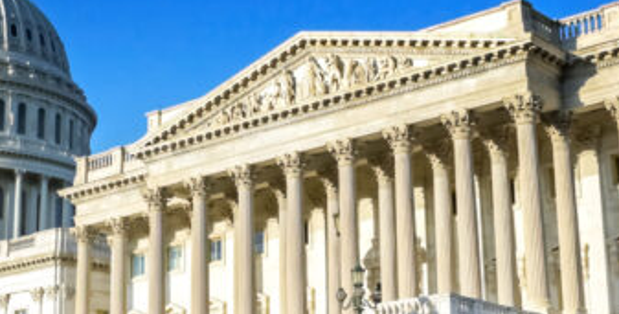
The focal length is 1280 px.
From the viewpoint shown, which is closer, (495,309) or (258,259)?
(495,309)

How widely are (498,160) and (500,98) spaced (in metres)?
3.03

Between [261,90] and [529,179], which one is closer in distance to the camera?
[529,179]

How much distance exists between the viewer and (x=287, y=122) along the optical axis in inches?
2165

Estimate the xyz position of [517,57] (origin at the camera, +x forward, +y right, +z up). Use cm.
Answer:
(4753, 751, 360)

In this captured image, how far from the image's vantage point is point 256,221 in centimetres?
6309

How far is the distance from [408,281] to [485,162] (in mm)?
7435

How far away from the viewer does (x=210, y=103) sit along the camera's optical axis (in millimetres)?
57783

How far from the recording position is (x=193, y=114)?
58333mm

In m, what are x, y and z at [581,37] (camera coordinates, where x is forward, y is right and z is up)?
(49.62, 10.23, 4.50)

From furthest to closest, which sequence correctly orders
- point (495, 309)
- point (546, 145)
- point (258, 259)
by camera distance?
point (258, 259) → point (546, 145) → point (495, 309)

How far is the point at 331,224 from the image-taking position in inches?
2263

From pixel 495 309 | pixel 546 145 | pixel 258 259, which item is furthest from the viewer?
pixel 258 259

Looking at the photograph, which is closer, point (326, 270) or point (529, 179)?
point (529, 179)

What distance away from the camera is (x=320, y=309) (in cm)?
5842

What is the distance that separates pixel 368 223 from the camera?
57529 mm

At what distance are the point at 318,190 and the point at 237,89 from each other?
20.3 ft

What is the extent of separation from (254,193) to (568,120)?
16648 millimetres

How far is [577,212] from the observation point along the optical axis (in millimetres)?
50238

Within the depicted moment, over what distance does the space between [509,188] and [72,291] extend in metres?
33.3

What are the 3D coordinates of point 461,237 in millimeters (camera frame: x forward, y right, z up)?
(48430, 5665, -3026)

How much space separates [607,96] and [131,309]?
3317 centimetres

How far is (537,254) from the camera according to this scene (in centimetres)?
4661
